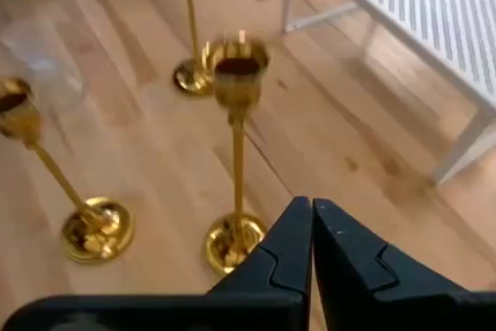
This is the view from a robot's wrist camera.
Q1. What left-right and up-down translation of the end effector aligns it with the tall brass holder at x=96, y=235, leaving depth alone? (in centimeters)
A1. Left by 18.9 centimeters, then down by 13.9 centimeters

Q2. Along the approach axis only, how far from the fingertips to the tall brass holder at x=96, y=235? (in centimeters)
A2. 20.6 centimeters

